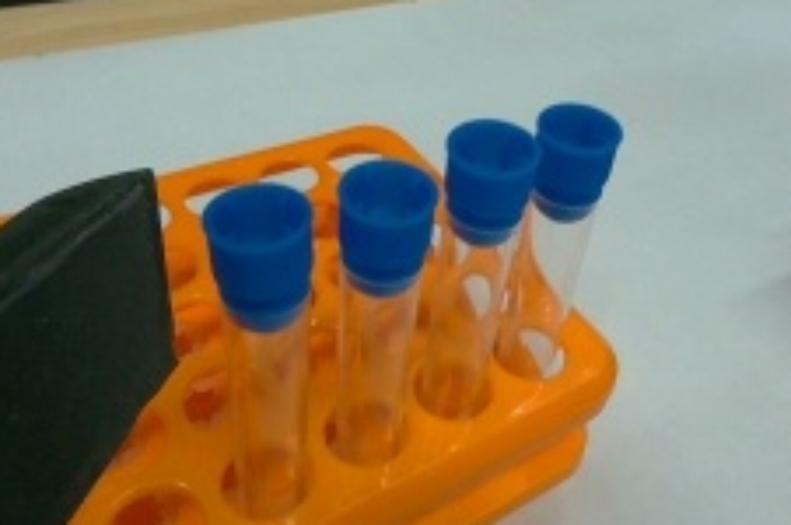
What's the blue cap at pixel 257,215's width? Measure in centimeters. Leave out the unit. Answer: 1.4
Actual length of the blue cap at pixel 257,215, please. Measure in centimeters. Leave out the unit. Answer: 2.2
